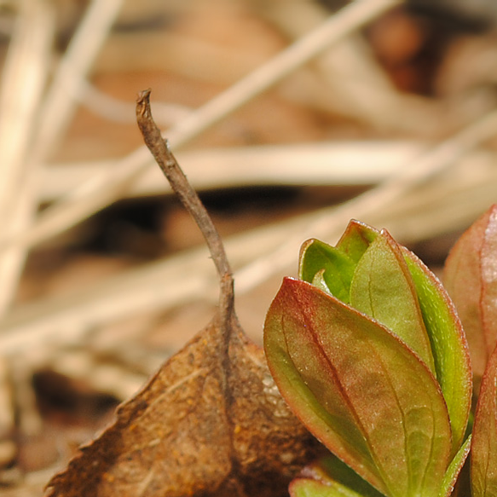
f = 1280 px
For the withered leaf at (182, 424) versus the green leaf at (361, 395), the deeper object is the withered leaf.
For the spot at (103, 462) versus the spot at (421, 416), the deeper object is the spot at (103, 462).
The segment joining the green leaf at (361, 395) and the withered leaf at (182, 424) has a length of 3.1 cm.
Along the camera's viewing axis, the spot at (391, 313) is 13.0 cm out.
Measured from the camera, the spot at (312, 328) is 12.7 cm away.
